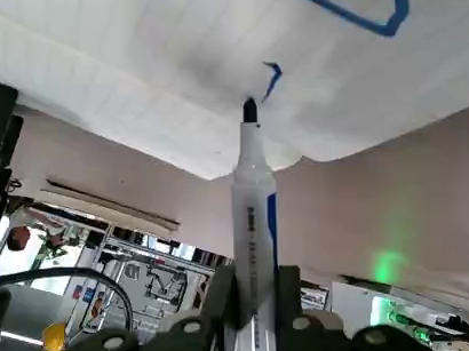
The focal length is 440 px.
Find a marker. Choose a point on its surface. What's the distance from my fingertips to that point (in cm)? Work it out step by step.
Where the fingertips would meet: at (260, 284), depth ≈ 15.6 cm
Marker: at (254, 184), depth ≈ 13.2 cm
Forward = object depth - fingertip depth = 13.2 - 15.6 = -2.4 cm
Right of the fingertips ≈ -0.1 cm
Down from the fingertips ≈ -3.8 cm
Straight-line distance = √(forward² + right² + down²) = √((-2.4)² + (-0.1)² + (-3.8)²) = 4.5 cm
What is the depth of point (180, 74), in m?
0.152
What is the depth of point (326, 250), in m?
0.544
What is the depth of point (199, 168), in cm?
27.9
